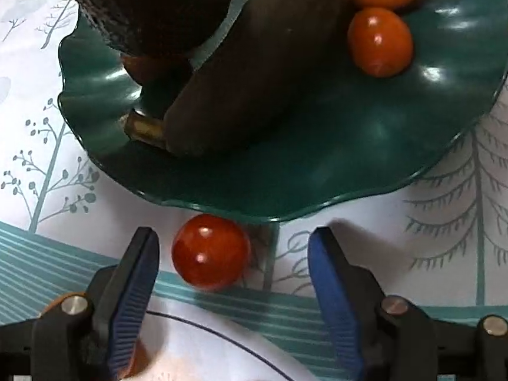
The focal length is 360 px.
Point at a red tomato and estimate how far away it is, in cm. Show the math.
Position in the image: (211, 252)
Edge pixels: (171, 243), (250, 263)
Apparent span = sqrt((250 - 171)^2 + (263 - 243)^2) = 81 px
Physical span: about 2.8 cm
Depth = focal length * physical span / apparent span = 360 * 2.8 / 81 = 12.4 cm
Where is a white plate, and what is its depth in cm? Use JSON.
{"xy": [291, 361], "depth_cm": 10.9}
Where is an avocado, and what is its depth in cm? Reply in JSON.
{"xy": [149, 2], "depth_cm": 10.3}
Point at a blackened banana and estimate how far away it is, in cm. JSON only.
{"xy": [267, 19], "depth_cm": 12.1}
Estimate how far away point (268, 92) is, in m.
0.12
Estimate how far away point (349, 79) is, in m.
0.15
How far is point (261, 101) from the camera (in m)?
0.12
